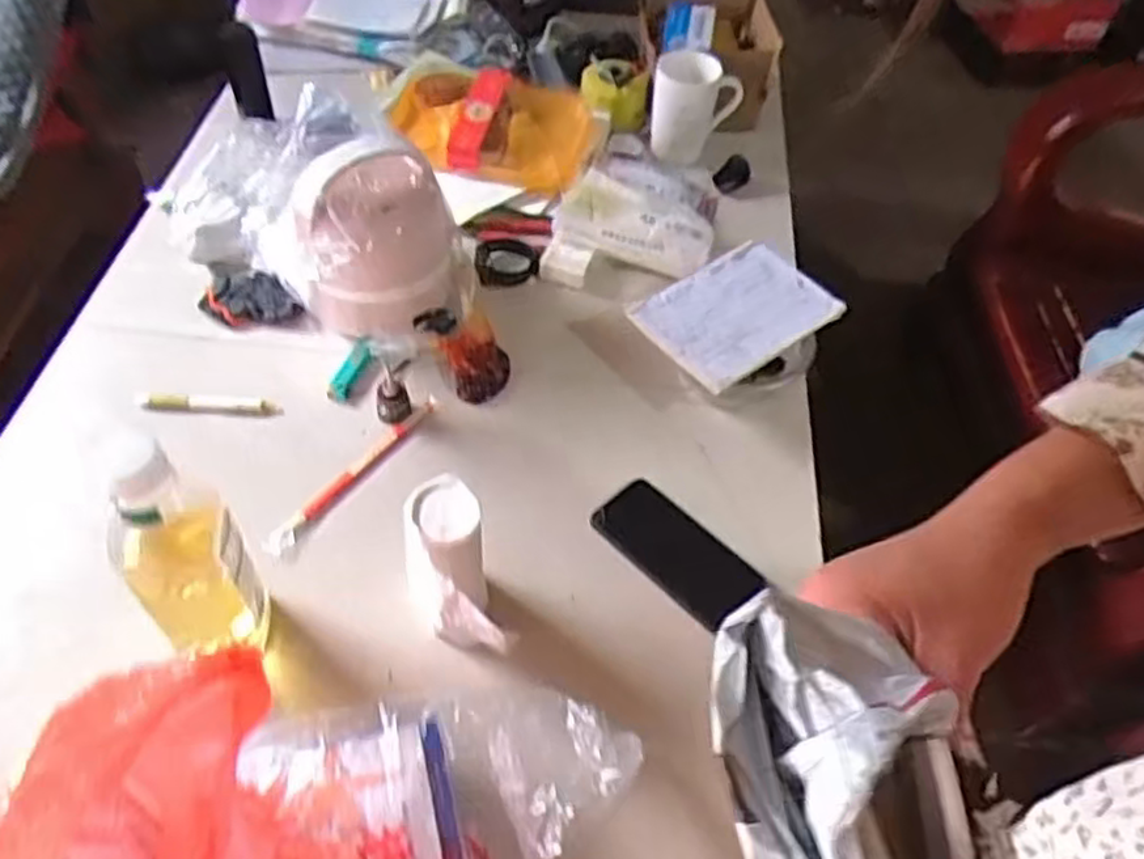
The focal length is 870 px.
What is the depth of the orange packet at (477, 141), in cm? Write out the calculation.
Edge pixels: (391, 101), (593, 151)
Real size parallel to the image plane ≈ 25.1 cm
Apparent size = √((593 - 391)² + (151 - 101)²) = 208 px
Distance from the camera = focal length × real size / apparent size = 870 × 25.1 / 208 = 105.0 cm
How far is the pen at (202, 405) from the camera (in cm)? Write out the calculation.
Edge pixels: (138, 400), (280, 408)
Real size parallel to the image plane ≈ 13.6 cm
Apparent size = √((280 - 138)² + (408 - 400)²) = 142 px
Distance from the camera = focal length × real size / apparent size = 870 × 13.6 / 142 = 83.3 cm
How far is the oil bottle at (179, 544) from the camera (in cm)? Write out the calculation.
Edge pixels: (119, 443), (262, 650)
Real size parallel to the image plane ≈ 17.5 cm
Apparent size = √((262 - 119)² + (650 - 443)²) = 252 px
Distance from the camera = focal length × real size / apparent size = 870 × 17.5 / 252 = 60.4 cm
